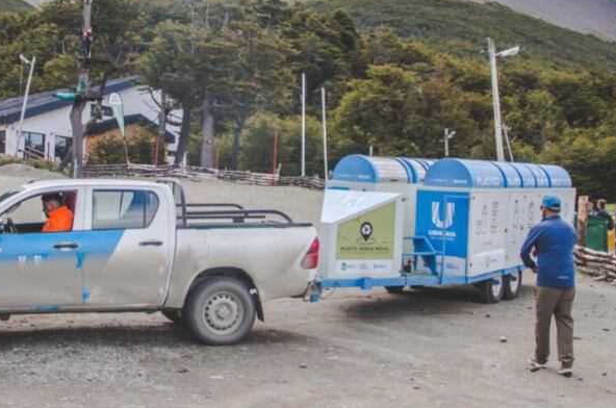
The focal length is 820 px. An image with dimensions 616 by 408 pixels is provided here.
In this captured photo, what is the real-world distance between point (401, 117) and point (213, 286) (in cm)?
4833

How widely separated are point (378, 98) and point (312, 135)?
5580 millimetres

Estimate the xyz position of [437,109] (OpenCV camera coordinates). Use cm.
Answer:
(861, -630, 5515)

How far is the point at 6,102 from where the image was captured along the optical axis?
201 feet

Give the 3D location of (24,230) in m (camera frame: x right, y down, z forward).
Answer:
(-3.09, 0.29, 8.82)

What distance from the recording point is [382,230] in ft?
38.0

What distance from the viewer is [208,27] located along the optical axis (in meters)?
50.6

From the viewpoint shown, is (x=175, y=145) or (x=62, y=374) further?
(x=175, y=145)

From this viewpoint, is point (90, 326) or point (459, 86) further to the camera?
point (459, 86)

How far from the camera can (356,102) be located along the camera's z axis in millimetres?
57691

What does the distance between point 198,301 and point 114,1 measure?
3854 cm

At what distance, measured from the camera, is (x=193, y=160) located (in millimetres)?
59573

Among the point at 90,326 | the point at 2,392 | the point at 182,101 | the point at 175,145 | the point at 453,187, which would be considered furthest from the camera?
the point at 175,145

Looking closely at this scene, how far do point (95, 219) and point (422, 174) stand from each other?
6191 millimetres

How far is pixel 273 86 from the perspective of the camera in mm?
50967

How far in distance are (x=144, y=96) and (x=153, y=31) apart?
10594mm

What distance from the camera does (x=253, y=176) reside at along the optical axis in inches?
1793

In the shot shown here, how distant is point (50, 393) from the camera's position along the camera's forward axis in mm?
6921

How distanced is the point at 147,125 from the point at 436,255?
46610 mm

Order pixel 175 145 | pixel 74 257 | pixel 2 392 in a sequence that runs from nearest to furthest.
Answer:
pixel 2 392 → pixel 74 257 → pixel 175 145

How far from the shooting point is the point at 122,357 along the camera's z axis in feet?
27.3

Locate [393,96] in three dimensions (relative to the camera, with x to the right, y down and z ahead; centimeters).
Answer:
(581, -733, 5592)

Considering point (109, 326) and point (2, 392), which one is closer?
point (2, 392)
